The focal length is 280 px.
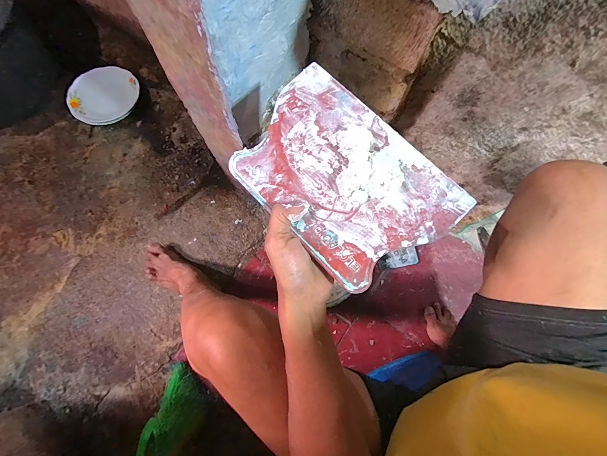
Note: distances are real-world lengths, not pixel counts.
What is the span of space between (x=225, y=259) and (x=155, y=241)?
0.190 metres

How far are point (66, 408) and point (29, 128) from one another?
854 millimetres

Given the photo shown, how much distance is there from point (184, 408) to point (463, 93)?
2.462 feet

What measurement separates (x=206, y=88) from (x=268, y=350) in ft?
1.125

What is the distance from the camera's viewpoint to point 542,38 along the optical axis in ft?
1.054

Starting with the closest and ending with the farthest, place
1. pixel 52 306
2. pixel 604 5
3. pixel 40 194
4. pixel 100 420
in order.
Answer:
pixel 604 5 < pixel 100 420 < pixel 52 306 < pixel 40 194

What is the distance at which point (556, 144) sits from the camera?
1.338ft

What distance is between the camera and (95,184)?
2.736ft

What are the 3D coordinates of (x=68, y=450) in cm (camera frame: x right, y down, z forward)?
(-45.6, 43.2, 55.2)

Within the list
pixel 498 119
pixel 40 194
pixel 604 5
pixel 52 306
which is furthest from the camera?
pixel 40 194

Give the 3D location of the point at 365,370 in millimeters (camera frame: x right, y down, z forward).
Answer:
(143, 327, 651)

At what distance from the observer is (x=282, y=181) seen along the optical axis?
0.275 m

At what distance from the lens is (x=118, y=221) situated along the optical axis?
2.551ft

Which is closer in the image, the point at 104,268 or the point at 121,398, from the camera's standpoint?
the point at 121,398

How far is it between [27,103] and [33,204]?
1.104 feet

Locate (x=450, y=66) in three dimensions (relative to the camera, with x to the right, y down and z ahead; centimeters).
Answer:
(21.0, -23.1, 40.6)

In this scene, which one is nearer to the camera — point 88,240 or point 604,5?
point 604,5

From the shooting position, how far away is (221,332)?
280mm

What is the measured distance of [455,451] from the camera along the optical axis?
24.9cm

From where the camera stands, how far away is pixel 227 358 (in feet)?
0.896

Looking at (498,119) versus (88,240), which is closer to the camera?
(498,119)

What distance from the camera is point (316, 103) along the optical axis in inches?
11.30

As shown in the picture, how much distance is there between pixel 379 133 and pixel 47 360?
834mm
